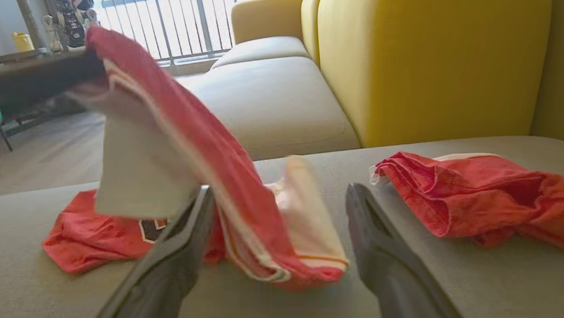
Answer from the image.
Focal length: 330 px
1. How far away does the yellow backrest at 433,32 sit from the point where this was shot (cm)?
55.4cm
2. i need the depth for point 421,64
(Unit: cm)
58.2cm
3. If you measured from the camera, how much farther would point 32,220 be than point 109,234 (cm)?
8.2cm
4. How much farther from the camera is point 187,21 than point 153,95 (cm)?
357.1cm
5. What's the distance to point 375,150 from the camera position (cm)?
49.0cm
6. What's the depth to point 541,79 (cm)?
58.1cm
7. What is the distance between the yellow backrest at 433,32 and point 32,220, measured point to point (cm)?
67.5cm
